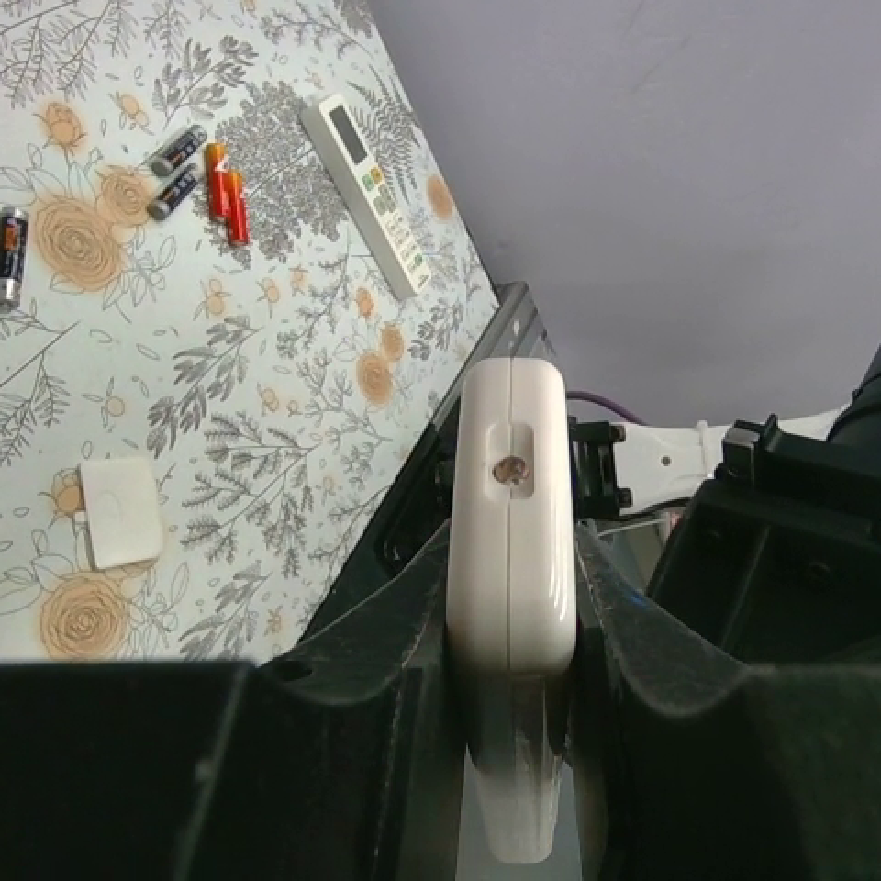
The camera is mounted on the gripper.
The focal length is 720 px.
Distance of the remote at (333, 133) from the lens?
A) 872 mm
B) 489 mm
B
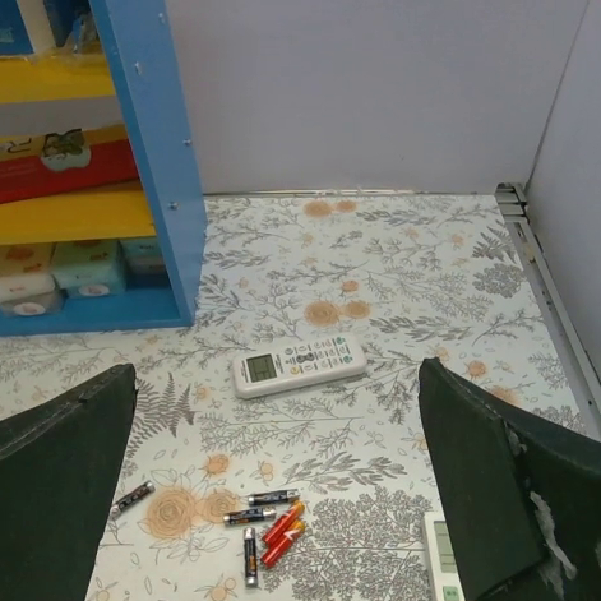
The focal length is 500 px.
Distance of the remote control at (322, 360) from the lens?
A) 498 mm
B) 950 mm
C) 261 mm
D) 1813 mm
A
